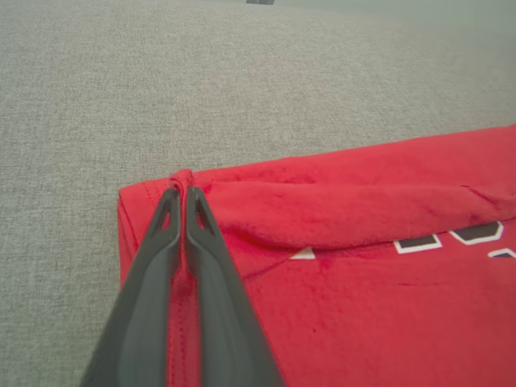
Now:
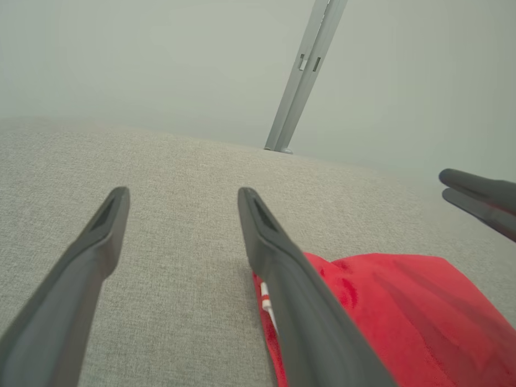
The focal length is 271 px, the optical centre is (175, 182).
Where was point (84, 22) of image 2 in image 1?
out of view
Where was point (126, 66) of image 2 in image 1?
out of view
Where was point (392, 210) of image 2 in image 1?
[434, 68]
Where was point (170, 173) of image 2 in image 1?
[120, 54]
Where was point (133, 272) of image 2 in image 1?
[79, 236]
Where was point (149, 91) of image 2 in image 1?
out of view
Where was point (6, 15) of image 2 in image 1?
out of view
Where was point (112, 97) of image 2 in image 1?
out of view
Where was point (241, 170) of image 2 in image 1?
[227, 35]
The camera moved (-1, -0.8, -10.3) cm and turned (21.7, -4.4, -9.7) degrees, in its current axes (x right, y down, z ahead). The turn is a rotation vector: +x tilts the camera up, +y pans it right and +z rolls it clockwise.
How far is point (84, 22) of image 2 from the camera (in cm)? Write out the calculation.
In image 1: out of view, so can't triangulate
Estimated depth ≈ 59.7 cm
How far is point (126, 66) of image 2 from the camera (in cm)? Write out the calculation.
In image 1: out of view, so can't triangulate
Estimated depth ≈ 65.0 cm
